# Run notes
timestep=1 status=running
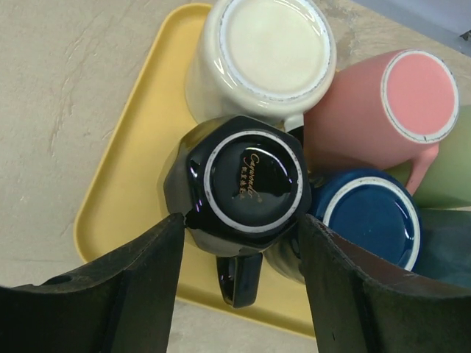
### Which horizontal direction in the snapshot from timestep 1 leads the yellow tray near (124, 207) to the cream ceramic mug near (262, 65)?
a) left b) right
b

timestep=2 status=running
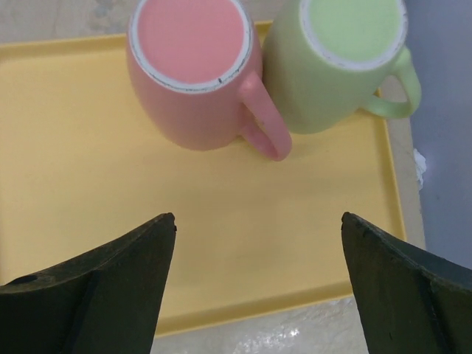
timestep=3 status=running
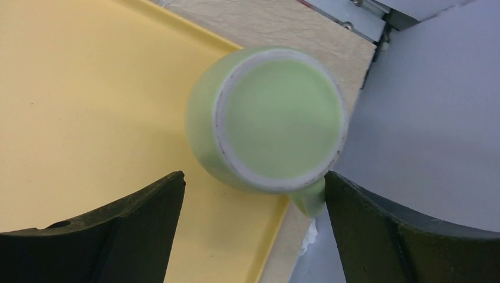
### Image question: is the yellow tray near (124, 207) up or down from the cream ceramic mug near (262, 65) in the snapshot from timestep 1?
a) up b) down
b

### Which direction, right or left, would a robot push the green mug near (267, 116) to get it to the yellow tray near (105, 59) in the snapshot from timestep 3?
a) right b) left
b

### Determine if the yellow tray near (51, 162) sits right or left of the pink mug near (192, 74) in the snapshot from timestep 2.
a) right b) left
b

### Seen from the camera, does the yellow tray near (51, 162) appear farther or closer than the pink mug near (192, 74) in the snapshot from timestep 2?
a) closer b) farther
b

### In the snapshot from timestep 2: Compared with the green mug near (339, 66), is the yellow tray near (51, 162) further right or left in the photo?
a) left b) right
a

